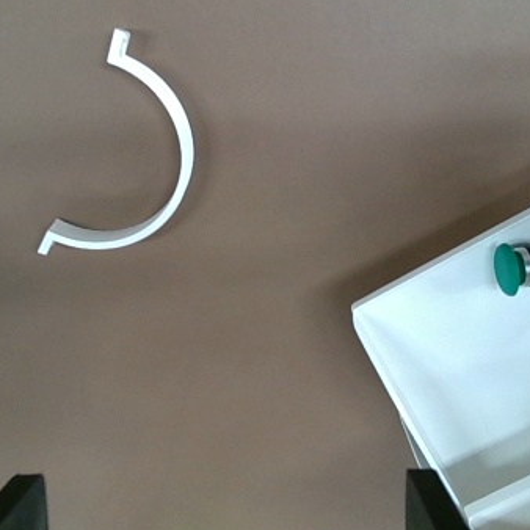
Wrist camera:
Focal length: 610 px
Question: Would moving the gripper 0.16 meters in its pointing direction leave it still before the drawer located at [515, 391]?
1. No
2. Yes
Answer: 2

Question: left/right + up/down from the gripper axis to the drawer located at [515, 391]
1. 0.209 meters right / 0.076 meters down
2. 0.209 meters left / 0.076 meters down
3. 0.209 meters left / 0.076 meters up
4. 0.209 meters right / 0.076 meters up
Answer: 1

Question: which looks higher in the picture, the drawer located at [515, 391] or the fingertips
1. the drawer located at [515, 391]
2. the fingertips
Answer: 1

